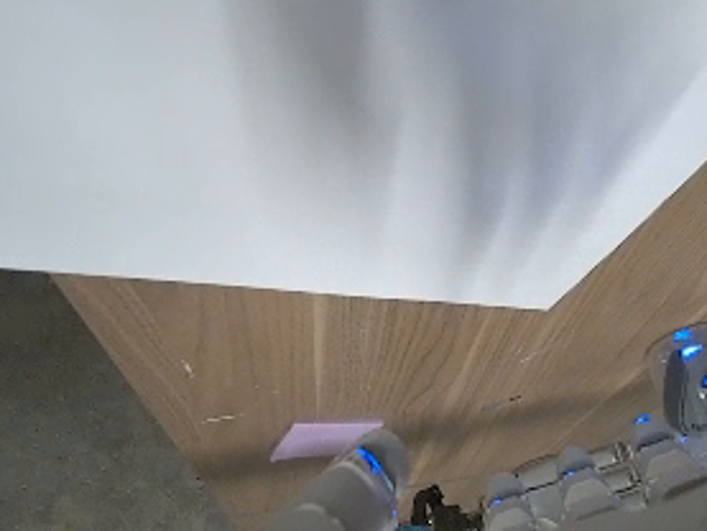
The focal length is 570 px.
- From where this photo was taken, how far away is the paper at (358, 90) in centimeters? Just the number.
= 20.9
- Please report the distance between the lens and the spot at (24, 363). Report lengths in centimeters. Just the number.
= 103.2
- Checking: how far is the spot at (111, 465) from my camera right now in centimeters? Just the number.
= 96.8
- Quick check: how far is the paper at (358, 90) from the spot at (432, 116) in centimeters? Just the number.
= 2.8
- Between the spot at (210, 516) and the spot at (159, 144), which is nearer the lens?
= spot at (159, 144)
- Compared with the spot at (547, 394), is the spot at (44, 187) closer to the camera? Yes or no?
= Yes
- From where this photo was taken, how far away is the spot at (432, 116) in centimeters? Just the number.
= 21.9
